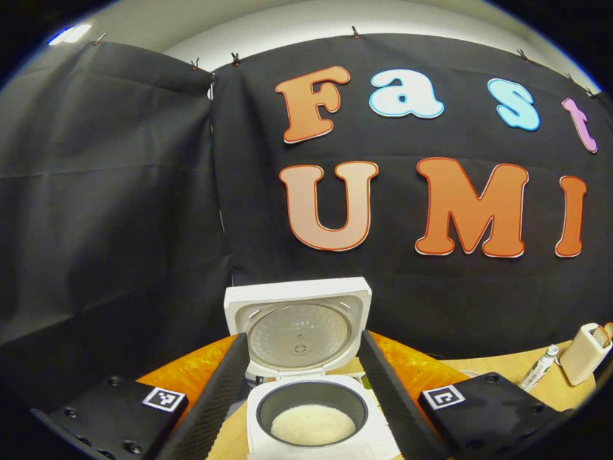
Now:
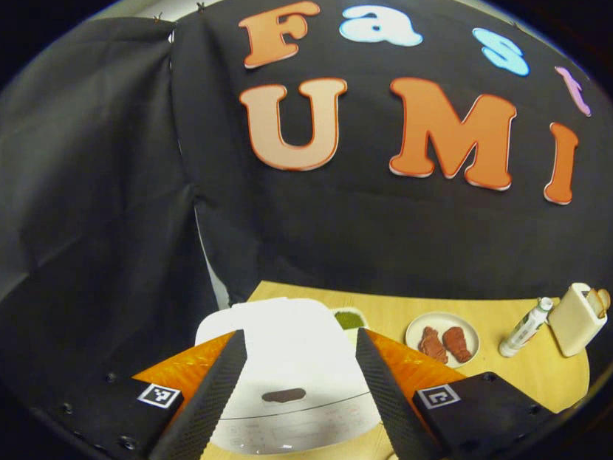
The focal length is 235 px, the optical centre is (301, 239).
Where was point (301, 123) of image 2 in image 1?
[336, 206]
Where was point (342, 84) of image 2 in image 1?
[374, 167]
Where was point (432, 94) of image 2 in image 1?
[453, 173]
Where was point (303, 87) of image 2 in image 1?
[339, 169]
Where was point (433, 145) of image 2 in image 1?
[454, 224]
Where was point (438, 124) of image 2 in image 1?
[458, 203]
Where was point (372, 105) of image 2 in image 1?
[400, 187]
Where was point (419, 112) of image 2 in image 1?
[442, 193]
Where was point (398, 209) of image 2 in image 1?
[423, 284]
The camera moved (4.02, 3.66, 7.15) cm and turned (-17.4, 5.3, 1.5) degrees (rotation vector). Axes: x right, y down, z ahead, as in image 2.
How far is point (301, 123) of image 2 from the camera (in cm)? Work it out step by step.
Same point in image 1: (336, 206)
Lens distortion: too large to triangulate
Estimated depth ≈ 57.1 cm
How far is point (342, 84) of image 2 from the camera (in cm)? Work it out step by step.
Same point in image 1: (374, 167)
Lens distortion: too large to triangulate
Estimated depth ≈ 46.9 cm
